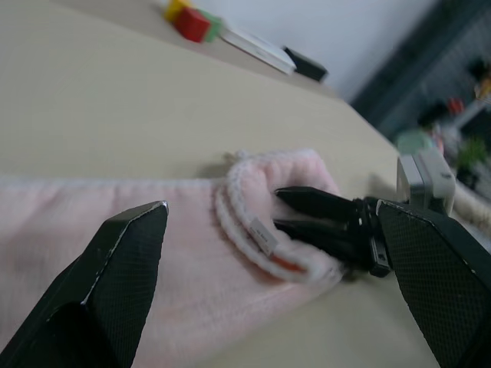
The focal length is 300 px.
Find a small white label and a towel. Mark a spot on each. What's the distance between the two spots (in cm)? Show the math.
Small white label: pixel (266, 241), depth ≈ 20.3 cm
Towel: pixel (222, 287), depth ≈ 18.1 cm
Difference in the image plane ≈ 3.7 cm
Depth difference = 20.3 − 18.1 = 2.2 cm
Straight-line distance = √(difference in the image plane² + depth difference²) = √(3.7² + 2.2²) = 4.3 cm
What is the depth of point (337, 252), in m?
0.238
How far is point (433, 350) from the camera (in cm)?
7.0
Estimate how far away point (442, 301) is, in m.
0.068
